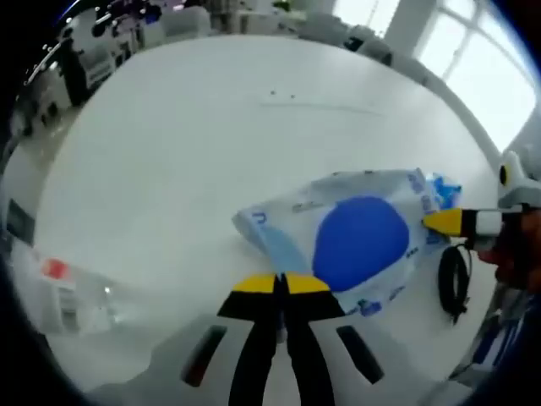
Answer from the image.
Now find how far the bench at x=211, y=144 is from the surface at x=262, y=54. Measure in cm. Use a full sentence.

The segment joining the surface at x=262, y=54 and the bench at x=211, y=144 has a length of 37.2 cm.

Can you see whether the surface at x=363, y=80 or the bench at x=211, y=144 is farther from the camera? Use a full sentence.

Of the two, the surface at x=363, y=80 and the bench at x=211, y=144, the farther is the surface at x=363, y=80.

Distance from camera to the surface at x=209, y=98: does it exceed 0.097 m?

Yes.

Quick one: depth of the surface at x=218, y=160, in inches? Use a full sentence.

Along the camera's viewing axis, the surface at x=218, y=160 is 7.1 in out.

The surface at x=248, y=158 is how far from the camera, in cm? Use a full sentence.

The distance from the camera to the surface at x=248, y=158 is 18.7 cm.

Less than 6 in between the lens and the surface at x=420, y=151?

No.

